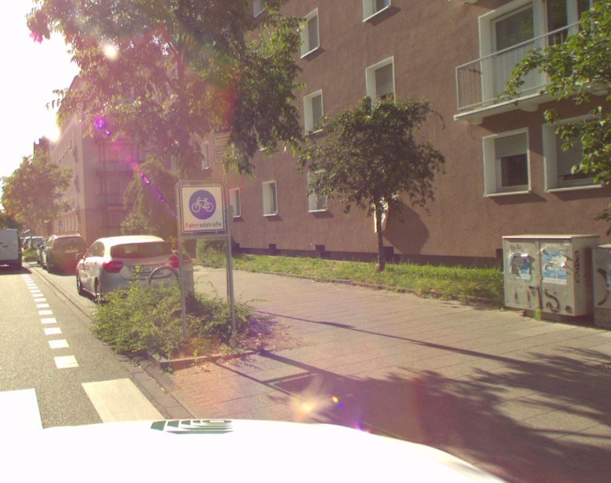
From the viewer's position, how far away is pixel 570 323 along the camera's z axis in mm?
7461

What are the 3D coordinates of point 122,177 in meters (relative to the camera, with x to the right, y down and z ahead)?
(-16.42, -5.65, 41.88)

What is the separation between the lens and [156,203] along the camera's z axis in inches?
960

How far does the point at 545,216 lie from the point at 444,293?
11.9 ft

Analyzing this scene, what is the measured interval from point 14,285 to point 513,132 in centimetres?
1371

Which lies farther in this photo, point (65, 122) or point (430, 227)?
point (430, 227)

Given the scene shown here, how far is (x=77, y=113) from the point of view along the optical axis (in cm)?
774

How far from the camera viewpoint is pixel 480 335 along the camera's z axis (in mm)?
6750

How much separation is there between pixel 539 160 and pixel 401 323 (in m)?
6.19

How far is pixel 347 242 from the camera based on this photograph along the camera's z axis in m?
17.1

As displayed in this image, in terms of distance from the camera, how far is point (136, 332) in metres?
6.21

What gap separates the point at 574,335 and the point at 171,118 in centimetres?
573

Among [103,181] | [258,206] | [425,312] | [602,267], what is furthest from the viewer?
[103,181]

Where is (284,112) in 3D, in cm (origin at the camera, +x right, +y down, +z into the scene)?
(-46, -233, 920)

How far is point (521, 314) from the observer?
8035 mm

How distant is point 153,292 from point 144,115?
3.02 m

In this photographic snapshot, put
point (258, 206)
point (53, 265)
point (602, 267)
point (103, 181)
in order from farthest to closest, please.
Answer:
point (103, 181), point (258, 206), point (53, 265), point (602, 267)

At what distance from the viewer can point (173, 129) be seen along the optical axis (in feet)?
22.6

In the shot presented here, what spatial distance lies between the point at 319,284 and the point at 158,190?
50.9 feet

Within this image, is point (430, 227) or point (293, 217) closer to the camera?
point (430, 227)

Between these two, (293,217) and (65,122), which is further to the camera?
(293,217)

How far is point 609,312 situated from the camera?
728 cm

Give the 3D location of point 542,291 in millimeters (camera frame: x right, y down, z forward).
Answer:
(3053, 657, 7740)
